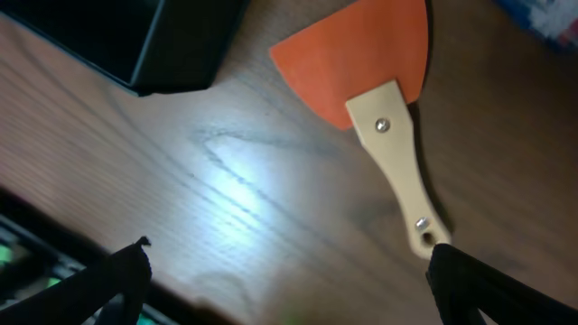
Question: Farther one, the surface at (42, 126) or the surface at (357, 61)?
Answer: surface at (42, 126)

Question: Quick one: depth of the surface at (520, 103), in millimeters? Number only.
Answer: 185

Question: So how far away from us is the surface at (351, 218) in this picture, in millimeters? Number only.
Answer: 228

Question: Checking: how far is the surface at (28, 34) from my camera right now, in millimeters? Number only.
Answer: 238

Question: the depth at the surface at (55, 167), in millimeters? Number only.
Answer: 269

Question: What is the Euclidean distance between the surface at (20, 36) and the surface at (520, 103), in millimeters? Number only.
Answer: 379

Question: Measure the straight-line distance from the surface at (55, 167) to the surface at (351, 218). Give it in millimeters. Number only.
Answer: 271

